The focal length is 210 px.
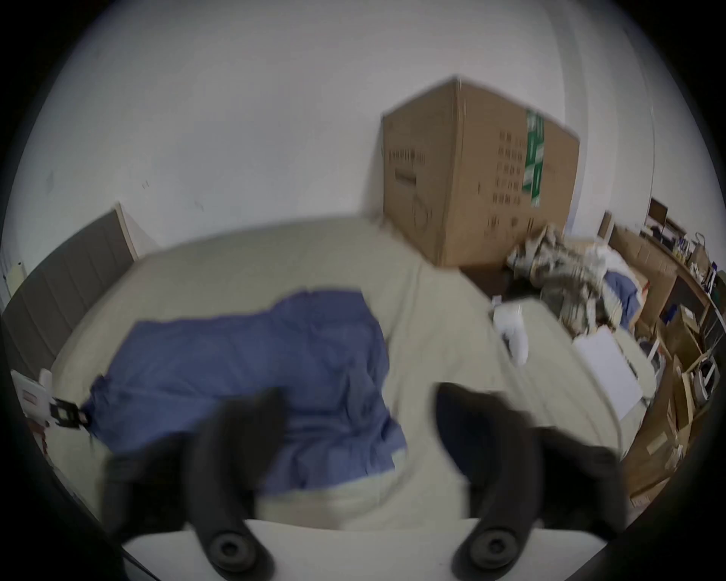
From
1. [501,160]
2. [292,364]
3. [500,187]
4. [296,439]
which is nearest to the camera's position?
[296,439]

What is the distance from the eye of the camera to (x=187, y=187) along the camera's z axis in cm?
74.1

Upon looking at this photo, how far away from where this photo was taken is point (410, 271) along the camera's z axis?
1.741ft

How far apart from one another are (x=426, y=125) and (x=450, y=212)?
26.0 centimetres

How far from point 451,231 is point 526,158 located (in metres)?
0.301

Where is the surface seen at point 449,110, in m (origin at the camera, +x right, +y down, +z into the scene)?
(0.189, -0.398, 0.338)

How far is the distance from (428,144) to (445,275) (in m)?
0.355

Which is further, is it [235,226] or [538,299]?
[235,226]

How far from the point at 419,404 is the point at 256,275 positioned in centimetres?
48.6

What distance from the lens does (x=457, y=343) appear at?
0.336 metres

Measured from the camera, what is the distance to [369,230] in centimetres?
77.6

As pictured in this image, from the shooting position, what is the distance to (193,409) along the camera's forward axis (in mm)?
216

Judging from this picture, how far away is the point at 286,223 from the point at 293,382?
0.781 meters

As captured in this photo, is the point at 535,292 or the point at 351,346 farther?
the point at 535,292

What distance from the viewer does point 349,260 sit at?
1.886 feet

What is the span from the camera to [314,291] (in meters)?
0.420

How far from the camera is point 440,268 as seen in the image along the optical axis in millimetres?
544

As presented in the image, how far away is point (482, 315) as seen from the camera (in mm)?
389

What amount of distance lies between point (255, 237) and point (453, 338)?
766 mm

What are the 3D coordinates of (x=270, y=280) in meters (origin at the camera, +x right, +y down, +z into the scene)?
(-0.231, -0.026, 0.501)

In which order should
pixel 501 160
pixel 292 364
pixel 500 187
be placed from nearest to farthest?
pixel 292 364 < pixel 501 160 < pixel 500 187

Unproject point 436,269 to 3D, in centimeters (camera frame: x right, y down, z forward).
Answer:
(19.2, -5.8, 54.3)

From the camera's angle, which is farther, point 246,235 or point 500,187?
point 246,235
